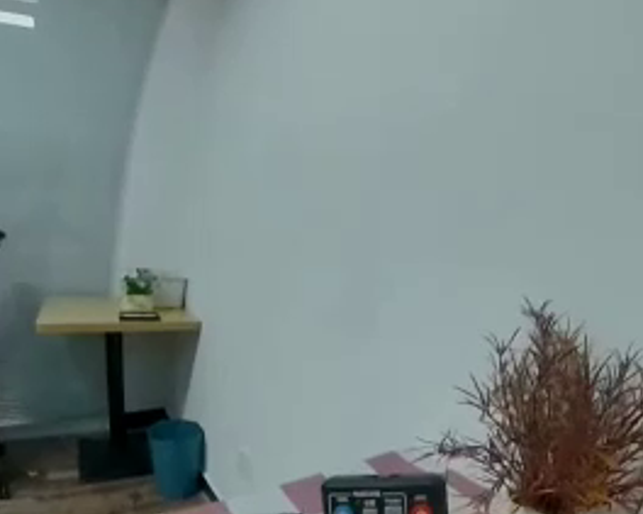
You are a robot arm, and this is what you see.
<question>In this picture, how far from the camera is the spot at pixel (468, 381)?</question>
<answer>roughly 43.2 centimetres</answer>
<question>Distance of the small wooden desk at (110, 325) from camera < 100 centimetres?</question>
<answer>nope</answer>
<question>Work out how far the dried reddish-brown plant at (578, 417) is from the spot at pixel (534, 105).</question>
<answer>roughly 37.9 centimetres</answer>
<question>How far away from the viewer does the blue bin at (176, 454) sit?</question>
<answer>roughly 132.8 centimetres</answer>
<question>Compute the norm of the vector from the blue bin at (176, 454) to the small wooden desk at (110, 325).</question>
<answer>roughly 56.6 centimetres</answer>
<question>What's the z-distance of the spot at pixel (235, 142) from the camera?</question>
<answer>roughly 127.8 centimetres</answer>
